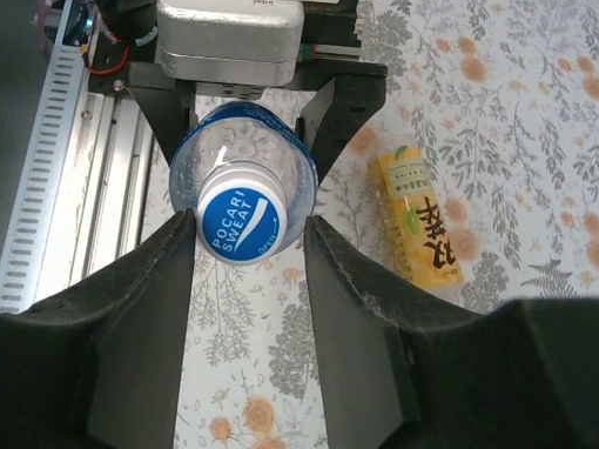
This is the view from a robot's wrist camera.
Operator: Distance from the jaw tips to the yellow-labelled bottle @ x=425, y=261 along the approach axis (mm)?
Robot: 153 millimeters
Operator: How big is the sideways gap from the hand to the yellow-labelled bottle, and which way (mm)?
Robot: Right by 179 millimeters
Operator: How big is the gap between the gripper tips and the cap (mm)?
Robot: 6 millimeters
